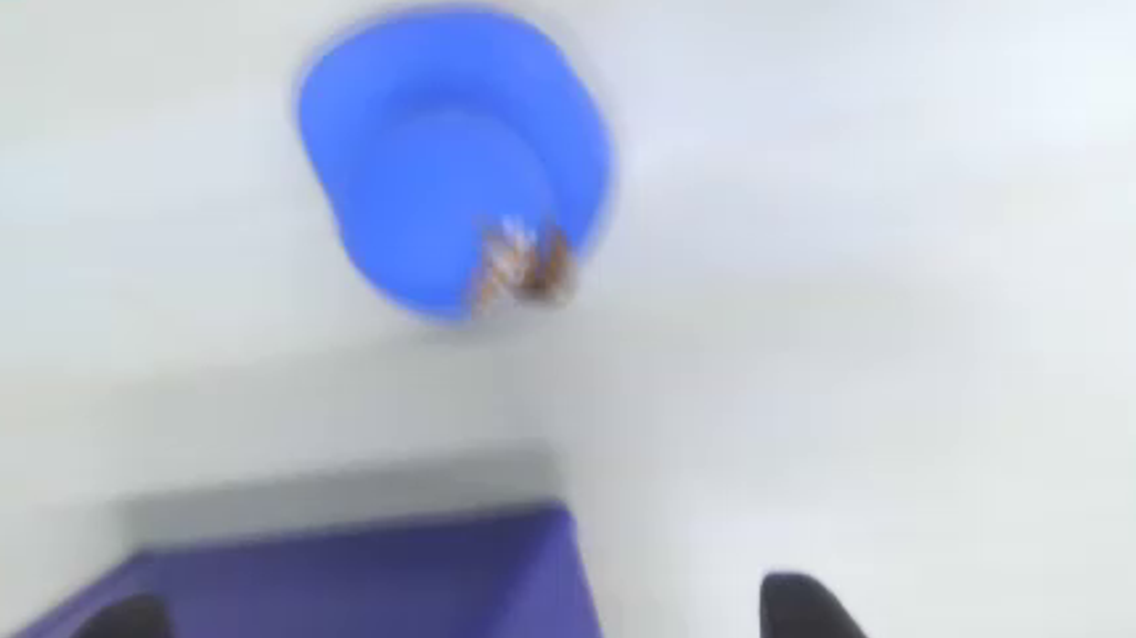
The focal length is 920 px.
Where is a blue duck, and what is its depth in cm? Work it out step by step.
Location: (451, 160)
Edge pixels: (330, 205), (595, 99)
Size in pixels = sqrt((595 - 330)^2 + (205 - 99)^2) = 285 px
Real size: about 7.6 cm
Distance from the camera = focal length * real size / size in pixels = 920 * 7.6 / 285 = 24.5 cm
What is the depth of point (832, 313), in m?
0.233
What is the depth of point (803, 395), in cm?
23.7
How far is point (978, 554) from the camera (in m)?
0.231
